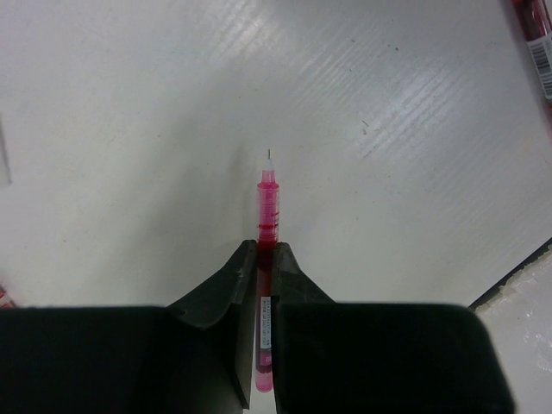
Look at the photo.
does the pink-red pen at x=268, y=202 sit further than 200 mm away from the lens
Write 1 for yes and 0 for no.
0

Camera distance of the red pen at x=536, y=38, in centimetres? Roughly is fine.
Around 14 cm.

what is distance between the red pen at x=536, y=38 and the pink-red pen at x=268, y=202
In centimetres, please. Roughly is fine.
Estimated: 14 cm.

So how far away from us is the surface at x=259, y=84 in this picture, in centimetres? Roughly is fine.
15 cm or so.

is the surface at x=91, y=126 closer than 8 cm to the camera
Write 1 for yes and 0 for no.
0

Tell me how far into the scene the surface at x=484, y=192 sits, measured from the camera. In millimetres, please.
Approximately 174 mm.

